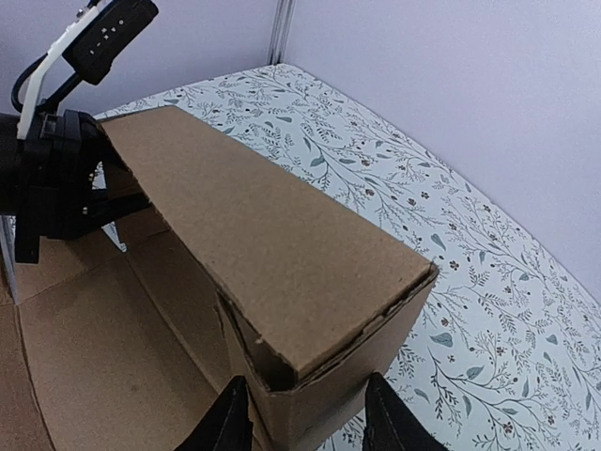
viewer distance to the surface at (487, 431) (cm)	27.5
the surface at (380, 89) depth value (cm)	64.4
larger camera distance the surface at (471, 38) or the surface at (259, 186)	surface at (471, 38)
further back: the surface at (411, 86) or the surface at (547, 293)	surface at (411, 86)
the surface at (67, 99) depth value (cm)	46.1
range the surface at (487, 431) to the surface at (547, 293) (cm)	28.9
